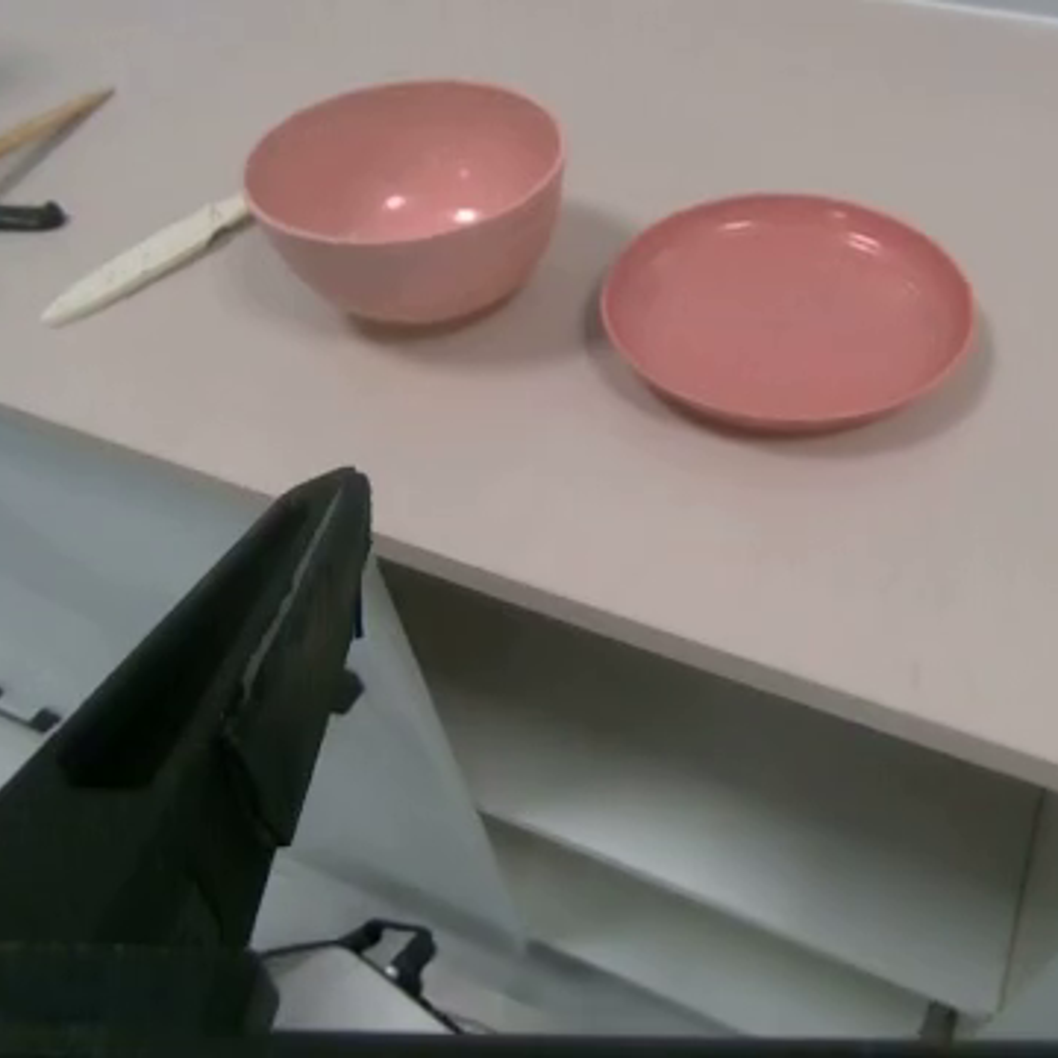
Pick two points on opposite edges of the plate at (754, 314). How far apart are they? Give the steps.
Actual size ≈ 18.6 cm
Edge pixels: (601, 314), (974, 314)
Size in the image = 974 - 601 = 373 px
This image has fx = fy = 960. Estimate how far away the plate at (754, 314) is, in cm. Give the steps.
Distance = focal length × actual size / size in the image = 960 × 18.6 / 373 = 47.9 cm
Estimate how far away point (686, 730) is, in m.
0.77
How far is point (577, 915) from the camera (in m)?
0.95
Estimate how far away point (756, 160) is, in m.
0.63
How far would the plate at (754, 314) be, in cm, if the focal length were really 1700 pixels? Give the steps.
Distance = focal length × actual size / size in the image = 1700 × 18.6 / 373 = 84.8 cm
